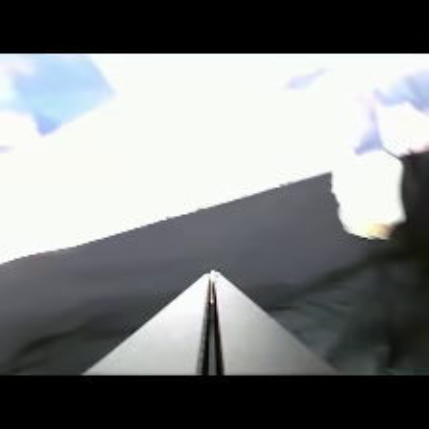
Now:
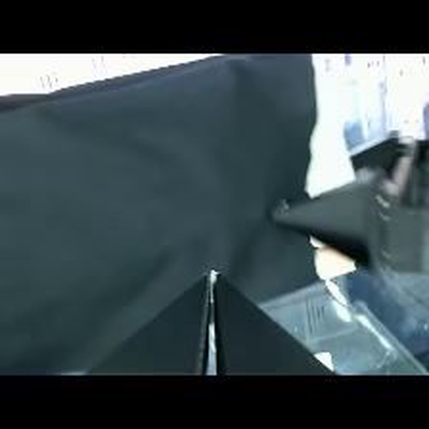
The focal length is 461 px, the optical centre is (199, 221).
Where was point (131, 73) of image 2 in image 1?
[116, 235]
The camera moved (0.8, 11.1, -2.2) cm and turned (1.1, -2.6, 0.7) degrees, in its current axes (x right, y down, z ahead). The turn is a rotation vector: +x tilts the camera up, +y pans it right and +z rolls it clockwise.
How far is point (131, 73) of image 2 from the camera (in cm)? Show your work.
Match in image 1: (116, 235)
Lens distortion: small
With the camera's turn undone = (116, 235) rotated by (-1.1, 2.6, -0.7) degrees = (138, 245)
Shift in y = 245 - 73 = 172 px
Pixels from centre = 245 - 221 = 24 px
Depth = (focal length · move down - pixels from centre · move ahead) / shift = (461 · 11.1 - 24 · (-2.2)) / 172 = (5117.1 - (-52.8)) / 172 = 5169.9 / 172 = 30.1 cm
